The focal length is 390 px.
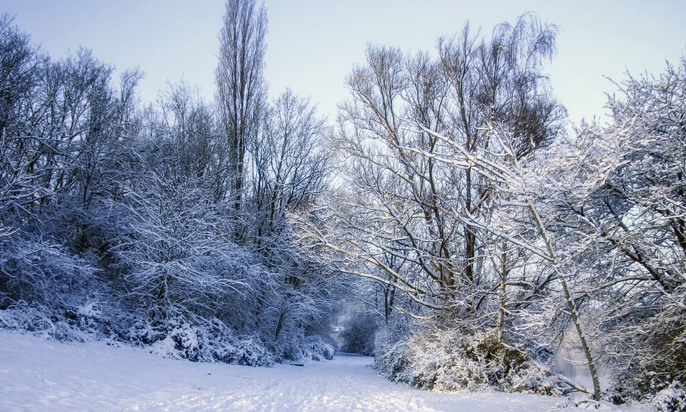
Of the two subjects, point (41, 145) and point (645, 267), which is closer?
point (645, 267)

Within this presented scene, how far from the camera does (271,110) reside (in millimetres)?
20371

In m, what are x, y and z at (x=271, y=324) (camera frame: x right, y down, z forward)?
(-3.20, 5.37, 17.89)

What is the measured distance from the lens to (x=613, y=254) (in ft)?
20.2

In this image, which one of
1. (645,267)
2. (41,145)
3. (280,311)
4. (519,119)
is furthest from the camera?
(280,311)

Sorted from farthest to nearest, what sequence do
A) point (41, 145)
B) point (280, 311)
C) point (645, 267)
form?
point (280, 311)
point (41, 145)
point (645, 267)

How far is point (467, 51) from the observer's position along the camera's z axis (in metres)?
11.6

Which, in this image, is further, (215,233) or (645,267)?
(215,233)

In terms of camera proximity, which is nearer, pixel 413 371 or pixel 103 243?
pixel 413 371

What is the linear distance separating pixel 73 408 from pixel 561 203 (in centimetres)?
720

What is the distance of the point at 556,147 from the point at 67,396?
803 centimetres

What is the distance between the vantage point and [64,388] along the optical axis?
567cm

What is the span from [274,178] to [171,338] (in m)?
9.53

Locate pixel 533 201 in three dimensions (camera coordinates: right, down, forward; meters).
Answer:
(3.04, -0.08, 6.04)

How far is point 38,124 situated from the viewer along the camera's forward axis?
12.6 m

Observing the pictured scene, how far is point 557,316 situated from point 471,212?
4.46m

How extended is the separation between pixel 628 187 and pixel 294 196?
15.6m

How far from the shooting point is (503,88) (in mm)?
11231

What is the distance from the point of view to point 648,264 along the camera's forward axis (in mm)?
5509

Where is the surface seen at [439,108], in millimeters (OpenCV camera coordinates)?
(3061, -3059, 12360)

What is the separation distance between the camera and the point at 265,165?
65.0 feet

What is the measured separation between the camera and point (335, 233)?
12025 millimetres

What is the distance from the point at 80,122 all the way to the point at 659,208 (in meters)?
16.7
